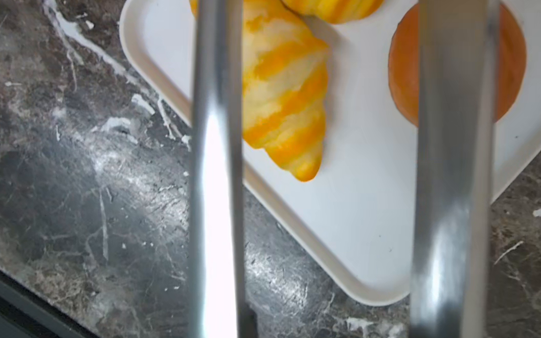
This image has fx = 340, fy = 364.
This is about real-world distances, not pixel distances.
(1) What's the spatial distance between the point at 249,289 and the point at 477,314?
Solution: ~224 millimeters
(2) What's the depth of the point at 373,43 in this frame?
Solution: ~234 millimeters
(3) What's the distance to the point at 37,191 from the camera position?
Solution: ~277 millimeters
